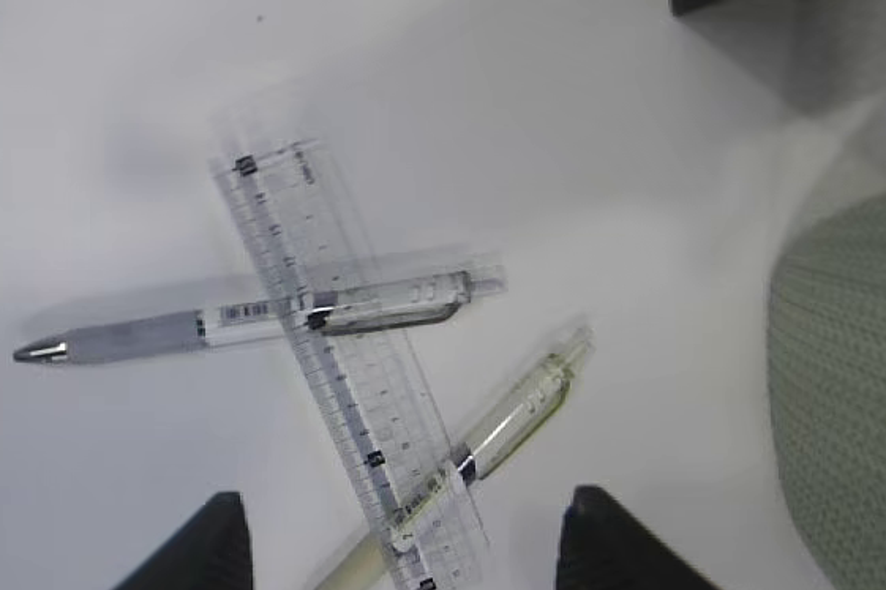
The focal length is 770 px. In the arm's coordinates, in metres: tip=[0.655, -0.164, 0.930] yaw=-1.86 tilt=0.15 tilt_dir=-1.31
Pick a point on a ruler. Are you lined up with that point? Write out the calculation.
Ruler: pixel (292, 213)
Where the gripper would land: (339, 289)
Gap right in the image ≈ -0.013 m
Gap up in the image ≈ 0.023 m
Image right, in the arm's axes = (cos(yaw), sin(yaw)) = (cos(-1.86), sin(-1.86)) = (-0.285, -0.958)
Image up, in the arm's axes = (-sin(yaw), cos(yaw)) = (0.958, -0.285)
Move = gap right × image right + gap up × image up = -0.013 × (-0.285, -0.958) + 0.023 × (0.958, -0.285) = (0.026, 0.006) m
Target = tip + move = (0.655, -0.164) + (0.026, 0.006) = (0.681, -0.158) m
Length of the move = √(0.026² + 0.006²) = 0.027 m
Lined up (within 0.02 m)? 0.027 ≥ 0.02, so no
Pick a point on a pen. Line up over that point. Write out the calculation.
Pen: pixel (539, 393)
Where the gripper would land: (339, 289)
Gap right in the image ≈ 0.065 m
Gap up in the image ≈ -0.036 m
Image right, in the arm's axes = (cos(yaw), sin(yaw)) = (cos(-1.86), sin(-1.86)) = (-0.285, -0.958)
Image up, in the arm's axes = (-sin(yaw), cos(yaw)) = (0.958, -0.285)
Move = gap right × image right + gap up × image up = 0.065 × (-0.285, -0.958) + (-0.036) × (0.958, -0.285) = (-0.053, -0.052) m
Target = tip + move = (0.655, -0.164) + (-0.053, -0.052) = (0.602, -0.216) m
Length of the move = √((-0.053)² + (-0.052)²) = 0.074 m
Lined up already (within 0.02 m)? 0.074 ≥ 0.02, so no
